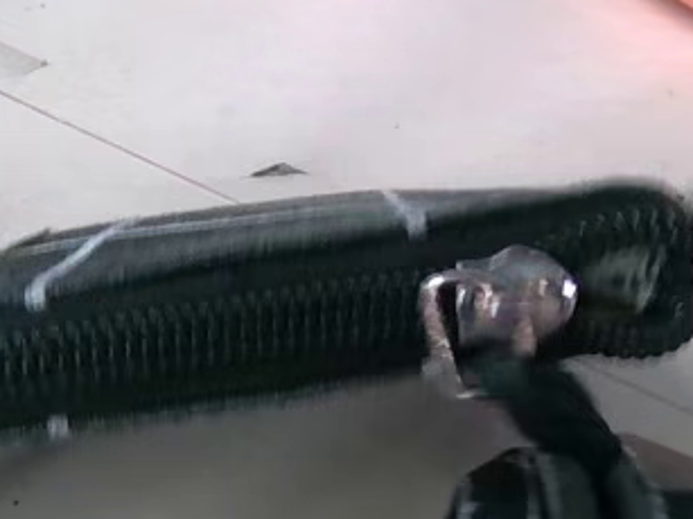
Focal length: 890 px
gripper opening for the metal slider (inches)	0.4
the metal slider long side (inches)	0.6
